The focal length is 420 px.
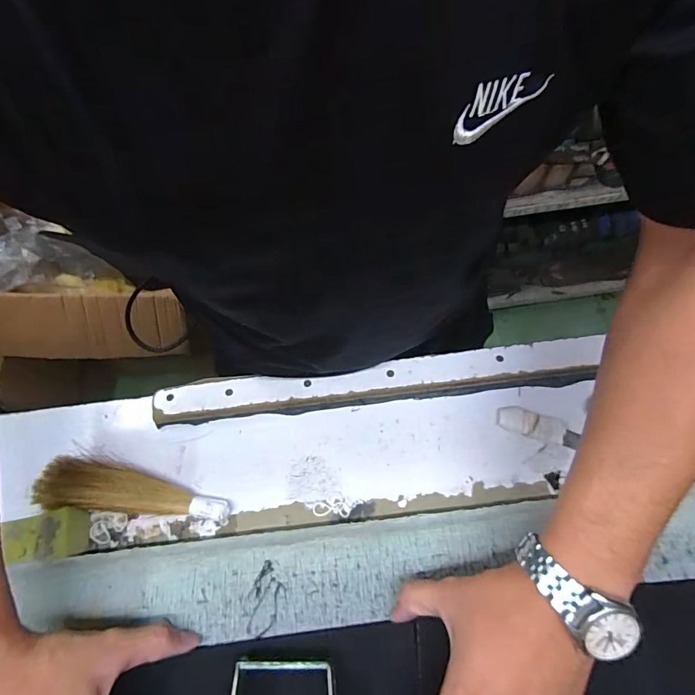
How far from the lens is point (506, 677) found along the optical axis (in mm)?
255

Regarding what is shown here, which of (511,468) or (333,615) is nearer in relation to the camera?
(333,615)

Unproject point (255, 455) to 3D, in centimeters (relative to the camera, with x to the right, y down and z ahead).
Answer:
(-9.6, 11.4, 44.4)

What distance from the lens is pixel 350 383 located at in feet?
1.488

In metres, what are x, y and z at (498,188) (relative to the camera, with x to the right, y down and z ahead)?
(0.092, -0.097, 0.259)

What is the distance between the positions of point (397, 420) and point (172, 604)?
10.30 inches

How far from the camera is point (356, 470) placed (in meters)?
0.432

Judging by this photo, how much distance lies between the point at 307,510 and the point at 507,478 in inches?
7.82

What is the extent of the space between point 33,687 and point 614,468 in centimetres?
39.0

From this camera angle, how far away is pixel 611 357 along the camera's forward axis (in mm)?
293

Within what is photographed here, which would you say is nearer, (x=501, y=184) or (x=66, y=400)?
(x=501, y=184)

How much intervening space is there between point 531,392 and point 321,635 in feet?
1.004

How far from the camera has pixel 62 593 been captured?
36.5cm

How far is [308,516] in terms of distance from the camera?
1.356 ft

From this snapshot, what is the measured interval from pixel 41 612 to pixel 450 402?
418 millimetres

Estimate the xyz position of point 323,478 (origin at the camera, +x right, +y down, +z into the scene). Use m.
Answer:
(-0.024, 0.133, 0.430)

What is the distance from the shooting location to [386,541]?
1.208 feet

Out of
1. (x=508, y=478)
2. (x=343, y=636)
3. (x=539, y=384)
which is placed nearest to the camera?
(x=343, y=636)

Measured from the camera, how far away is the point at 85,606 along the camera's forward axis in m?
0.360

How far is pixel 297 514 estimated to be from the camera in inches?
16.31

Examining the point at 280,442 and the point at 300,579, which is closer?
the point at 300,579

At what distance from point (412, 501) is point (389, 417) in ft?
0.288

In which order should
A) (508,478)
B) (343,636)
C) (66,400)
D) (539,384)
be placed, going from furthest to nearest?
(66,400) > (539,384) > (508,478) > (343,636)
